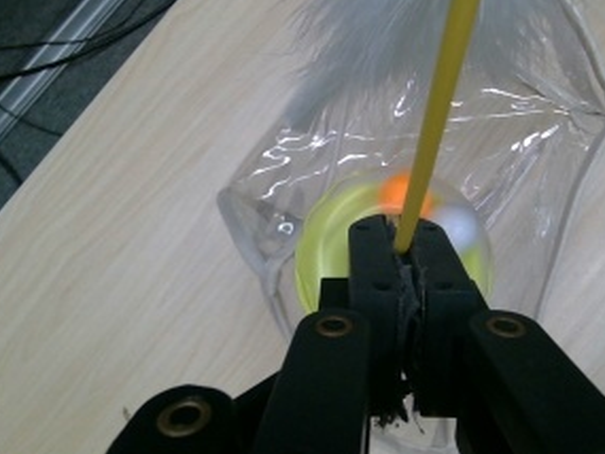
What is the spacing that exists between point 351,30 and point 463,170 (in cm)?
16.1

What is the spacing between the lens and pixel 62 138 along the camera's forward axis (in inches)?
18.16

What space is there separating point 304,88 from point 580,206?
0.864 ft

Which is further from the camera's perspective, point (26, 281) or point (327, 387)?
point (26, 281)

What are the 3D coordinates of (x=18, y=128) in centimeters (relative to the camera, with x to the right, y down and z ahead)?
(-68.7, -24.1, 120.0)

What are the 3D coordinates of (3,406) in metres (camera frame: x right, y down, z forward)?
(-0.273, 0.165, 0.452)

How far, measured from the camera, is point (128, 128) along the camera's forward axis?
450mm

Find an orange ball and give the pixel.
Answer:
(391, 191)

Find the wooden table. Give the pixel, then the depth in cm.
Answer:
(62, 253), 45.2 cm

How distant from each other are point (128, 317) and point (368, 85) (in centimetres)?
30.1

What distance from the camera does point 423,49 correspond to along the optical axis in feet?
1.27

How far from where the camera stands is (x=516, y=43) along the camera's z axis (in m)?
0.39

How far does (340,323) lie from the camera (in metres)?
0.08

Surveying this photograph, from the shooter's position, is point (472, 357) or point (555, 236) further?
point (555, 236)

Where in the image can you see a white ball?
(459, 230)

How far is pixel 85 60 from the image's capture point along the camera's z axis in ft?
3.87

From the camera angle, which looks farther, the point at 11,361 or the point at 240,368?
the point at 11,361

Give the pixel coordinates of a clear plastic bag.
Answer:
(540, 126)

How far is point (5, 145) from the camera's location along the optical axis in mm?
1204

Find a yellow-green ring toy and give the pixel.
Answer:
(327, 240)

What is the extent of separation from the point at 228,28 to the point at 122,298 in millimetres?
267

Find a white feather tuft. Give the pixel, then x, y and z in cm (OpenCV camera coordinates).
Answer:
(381, 26), at (7.0, -17.6, 40.0)

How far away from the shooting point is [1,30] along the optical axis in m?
1.22
